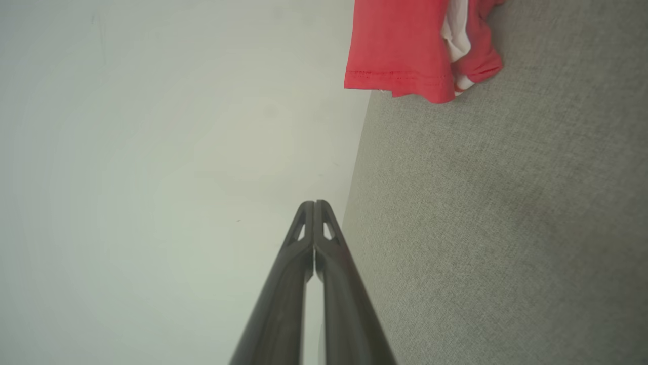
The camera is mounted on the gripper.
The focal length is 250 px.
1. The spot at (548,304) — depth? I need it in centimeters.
12.8 cm
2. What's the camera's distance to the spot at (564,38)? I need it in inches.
5.0 in
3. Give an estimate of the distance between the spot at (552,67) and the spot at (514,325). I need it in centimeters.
15.0 cm
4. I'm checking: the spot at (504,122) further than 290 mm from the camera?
No
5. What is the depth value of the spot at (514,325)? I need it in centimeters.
14.4 cm
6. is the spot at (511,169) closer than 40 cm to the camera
Yes
